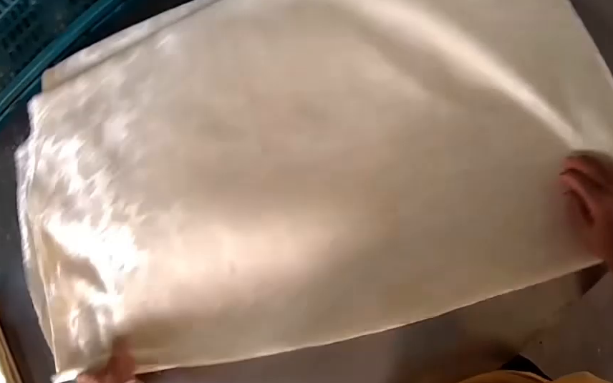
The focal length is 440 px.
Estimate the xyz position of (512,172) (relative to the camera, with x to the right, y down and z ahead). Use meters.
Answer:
(0.263, -0.024, 0.522)

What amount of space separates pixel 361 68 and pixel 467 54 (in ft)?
0.49

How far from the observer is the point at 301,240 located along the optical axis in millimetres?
530

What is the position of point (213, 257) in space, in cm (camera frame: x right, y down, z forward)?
(-11.7, 8.4, 54.7)

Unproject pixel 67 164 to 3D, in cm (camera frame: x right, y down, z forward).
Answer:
(-38.5, -4.4, 63.7)

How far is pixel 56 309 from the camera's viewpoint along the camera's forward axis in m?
0.61

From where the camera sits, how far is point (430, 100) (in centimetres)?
56.4

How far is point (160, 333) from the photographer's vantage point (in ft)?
1.80

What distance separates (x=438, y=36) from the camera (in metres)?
0.57

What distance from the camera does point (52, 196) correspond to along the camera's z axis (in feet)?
2.09

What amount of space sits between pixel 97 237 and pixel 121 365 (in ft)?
0.63

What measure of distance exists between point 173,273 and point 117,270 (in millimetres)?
97

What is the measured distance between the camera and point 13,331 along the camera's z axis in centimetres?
63.8

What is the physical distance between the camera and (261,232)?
1.770 feet

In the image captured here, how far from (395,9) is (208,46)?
0.916 feet

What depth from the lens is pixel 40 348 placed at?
0.61m
